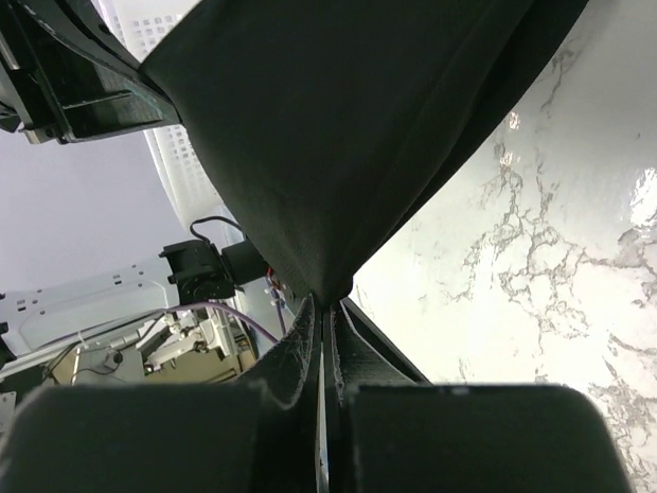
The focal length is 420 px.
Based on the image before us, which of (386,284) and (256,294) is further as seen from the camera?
(256,294)

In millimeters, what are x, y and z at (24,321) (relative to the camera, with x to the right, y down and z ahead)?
(-355, 88, 480)

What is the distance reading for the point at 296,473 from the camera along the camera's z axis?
0.058 meters

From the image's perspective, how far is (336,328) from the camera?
0.362 feet

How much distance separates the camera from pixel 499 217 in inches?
8.33

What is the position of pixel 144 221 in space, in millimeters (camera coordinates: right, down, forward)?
(-378, -52, 850)

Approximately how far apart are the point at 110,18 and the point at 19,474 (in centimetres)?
61.2

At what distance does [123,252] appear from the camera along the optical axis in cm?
85.7

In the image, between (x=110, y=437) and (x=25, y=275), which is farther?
(x=25, y=275)

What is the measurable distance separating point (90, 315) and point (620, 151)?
22.15 inches

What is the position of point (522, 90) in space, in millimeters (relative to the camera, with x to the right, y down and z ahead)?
(79, -63, 167)

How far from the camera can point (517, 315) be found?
0.734ft

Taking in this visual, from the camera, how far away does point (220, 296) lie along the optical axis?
0.595 metres

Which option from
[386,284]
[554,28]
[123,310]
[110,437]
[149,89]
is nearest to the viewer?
[110,437]

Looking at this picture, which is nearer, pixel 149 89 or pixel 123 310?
pixel 149 89

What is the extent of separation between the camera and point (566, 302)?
19.3 centimetres

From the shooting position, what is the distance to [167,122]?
10.60 inches

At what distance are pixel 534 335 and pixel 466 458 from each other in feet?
0.703

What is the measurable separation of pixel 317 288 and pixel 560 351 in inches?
5.62

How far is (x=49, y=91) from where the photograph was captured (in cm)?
26.6

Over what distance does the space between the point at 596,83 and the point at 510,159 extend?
50 mm

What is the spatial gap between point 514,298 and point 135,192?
2.546 feet

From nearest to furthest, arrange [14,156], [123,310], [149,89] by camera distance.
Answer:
[149,89] → [123,310] → [14,156]
